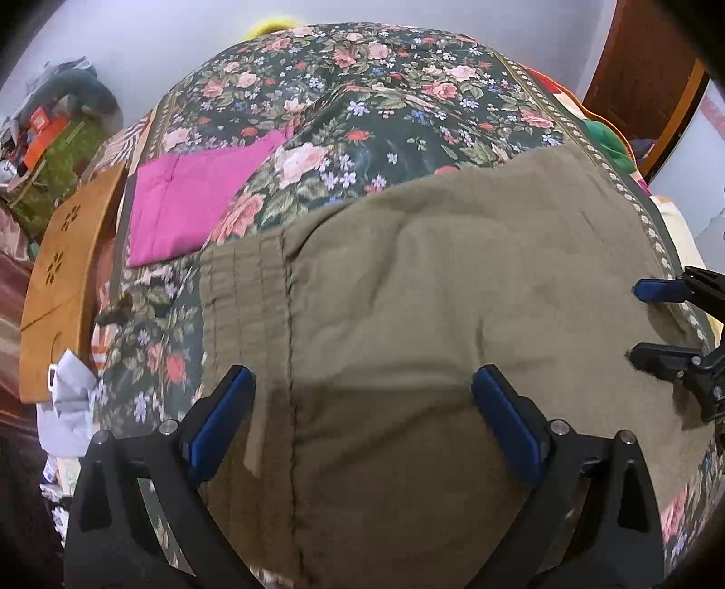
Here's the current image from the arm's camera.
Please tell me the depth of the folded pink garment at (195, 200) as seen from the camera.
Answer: 28.0 cm
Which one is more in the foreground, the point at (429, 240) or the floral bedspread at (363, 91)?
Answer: the point at (429, 240)
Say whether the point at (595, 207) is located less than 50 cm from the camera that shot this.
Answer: yes
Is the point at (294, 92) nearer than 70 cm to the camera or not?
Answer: yes
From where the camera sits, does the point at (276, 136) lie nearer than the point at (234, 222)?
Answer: no
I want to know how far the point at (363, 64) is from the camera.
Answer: 39.2 cm
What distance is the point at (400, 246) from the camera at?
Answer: 14.4 cm
